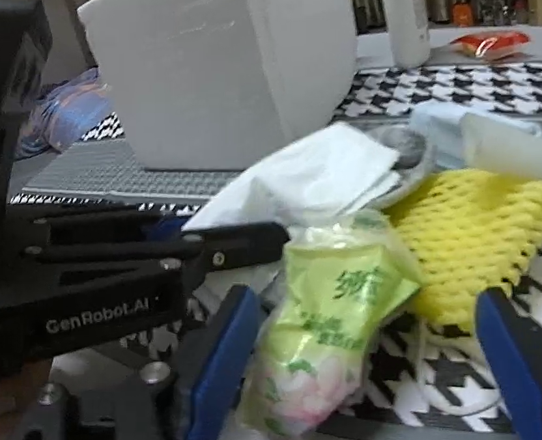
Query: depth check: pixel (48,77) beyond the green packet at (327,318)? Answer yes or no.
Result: yes
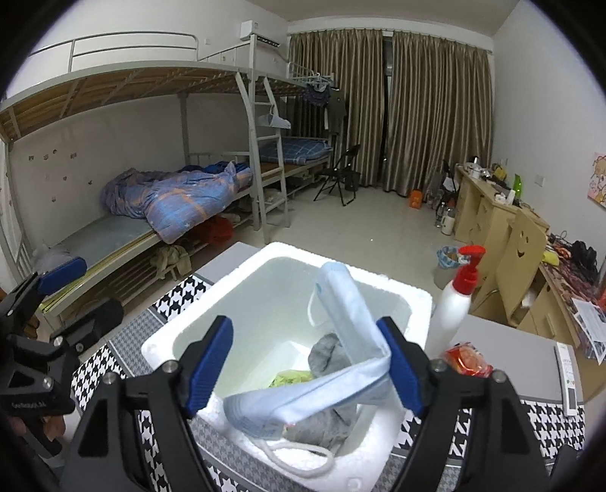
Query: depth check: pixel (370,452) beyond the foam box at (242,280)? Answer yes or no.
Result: no
